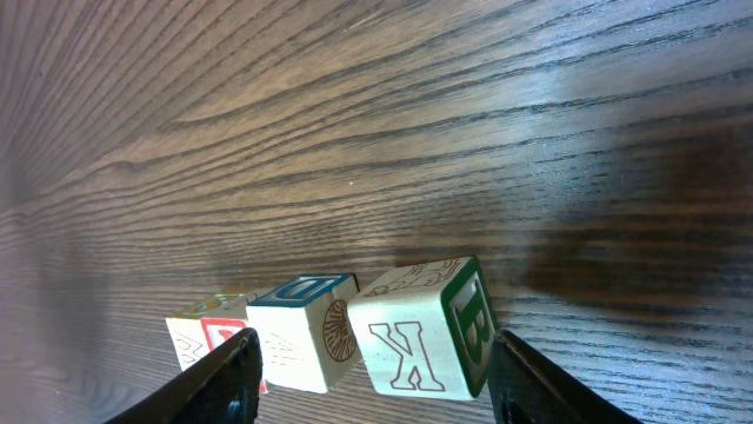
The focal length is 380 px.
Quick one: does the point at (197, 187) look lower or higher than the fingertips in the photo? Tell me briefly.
The point at (197, 187) is higher in the photo.
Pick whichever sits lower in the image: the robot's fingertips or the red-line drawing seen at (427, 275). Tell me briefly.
The robot's fingertips are lower in the image.
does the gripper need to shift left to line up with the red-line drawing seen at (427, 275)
No
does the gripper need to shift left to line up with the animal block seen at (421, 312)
No
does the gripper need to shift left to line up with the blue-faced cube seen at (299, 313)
Yes
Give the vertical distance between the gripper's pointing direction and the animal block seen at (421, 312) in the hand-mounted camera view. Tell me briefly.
0.8 cm up relative to the gripper axis.
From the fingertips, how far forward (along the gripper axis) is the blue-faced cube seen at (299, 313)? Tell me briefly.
The blue-faced cube seen at (299, 313) is 2.4 cm ahead.
